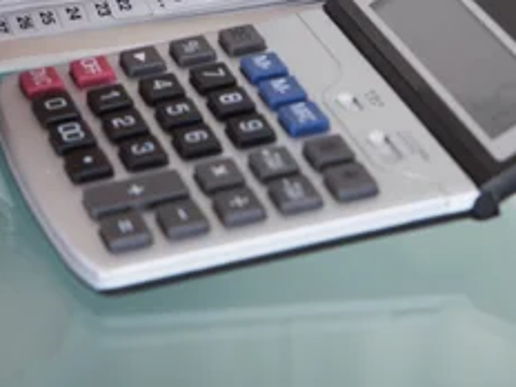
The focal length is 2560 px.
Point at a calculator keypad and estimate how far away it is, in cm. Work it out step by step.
Location: (192, 134)
Opposite edges: (36, 116), (370, 174)
Apparent size = sqrt((370 - 36)**2 + (174 - 116)**2) = 339 px
Actual size ~ 9.7 cm
Distance from the camera = focal length * actual size / apparent size = 2560 * 9.7 / 339 = 73.3 cm
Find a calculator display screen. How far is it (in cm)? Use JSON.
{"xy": [463, 54], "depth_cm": 74.9}
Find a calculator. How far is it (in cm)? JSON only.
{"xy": [312, 121], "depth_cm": 73.5}
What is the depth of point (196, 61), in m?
0.765
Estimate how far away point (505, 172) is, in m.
0.714
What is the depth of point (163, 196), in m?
0.710
